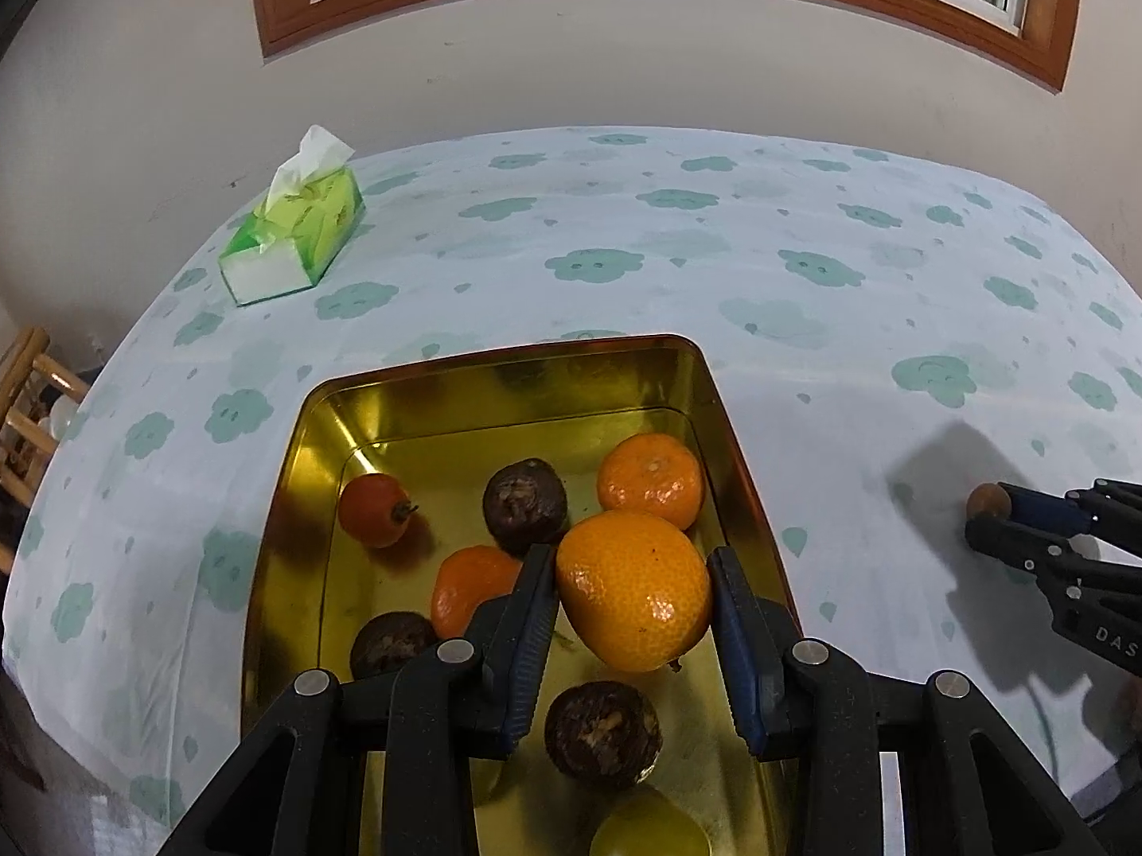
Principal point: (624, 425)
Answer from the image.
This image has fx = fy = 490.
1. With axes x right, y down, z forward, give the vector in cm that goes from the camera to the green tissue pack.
-26.2, -14.8, 28.7
